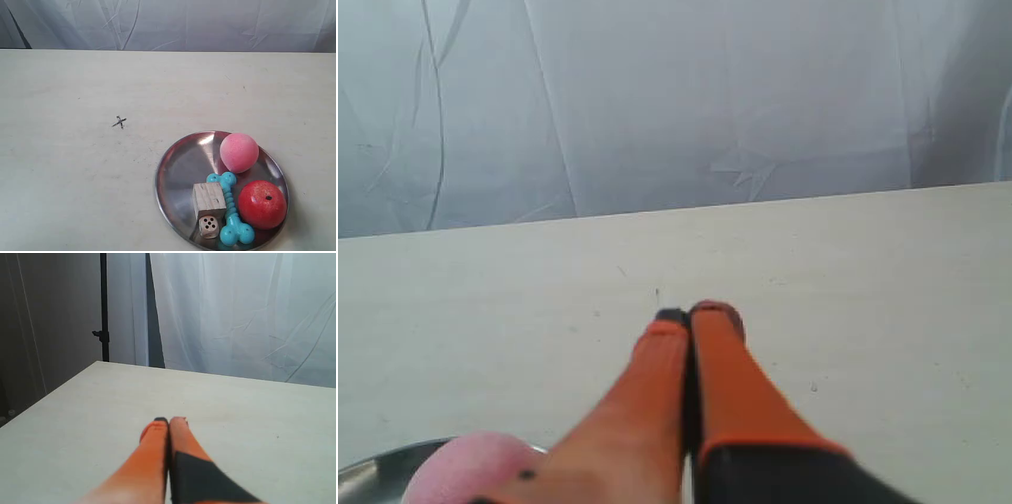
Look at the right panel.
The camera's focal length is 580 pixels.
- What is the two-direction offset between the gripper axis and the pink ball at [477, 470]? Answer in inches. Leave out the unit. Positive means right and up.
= -4, -6
